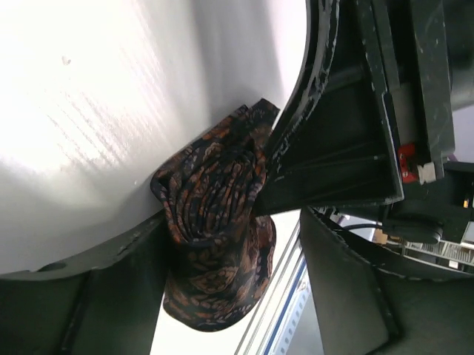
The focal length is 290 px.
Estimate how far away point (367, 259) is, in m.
0.081
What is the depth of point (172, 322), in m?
0.169
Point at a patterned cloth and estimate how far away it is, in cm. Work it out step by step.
Location: (215, 214)
Endpoints: (211, 331), (214, 126)
Size in the image = sqrt((214 - 211)^2 + (331 - 126)^2) = 205 px
Real size: about 10.8 cm
Distance from the camera = focal length * real size / size in the image = 290 * 10.8 / 205 = 15.3 cm
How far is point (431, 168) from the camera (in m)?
0.138
